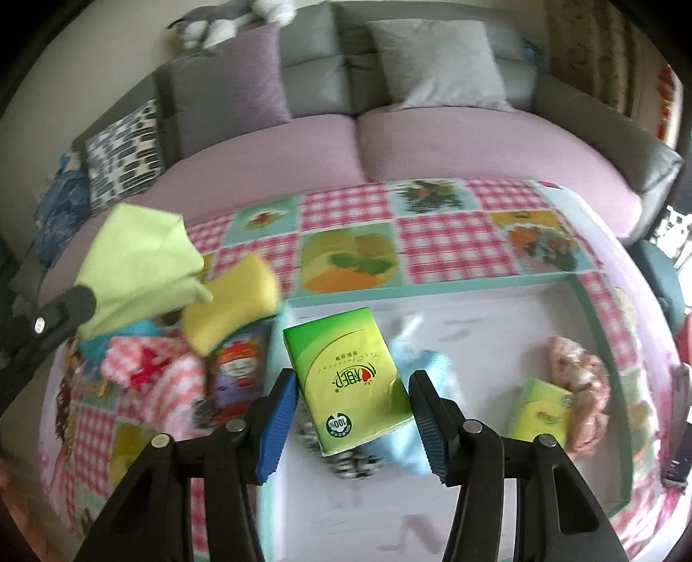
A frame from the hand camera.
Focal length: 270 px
[INFO] depth reading for the tissue pack @ (346, 380): 110 millimeters
[INFO] width (the tissue pack @ (346, 380)): 43 millimeters
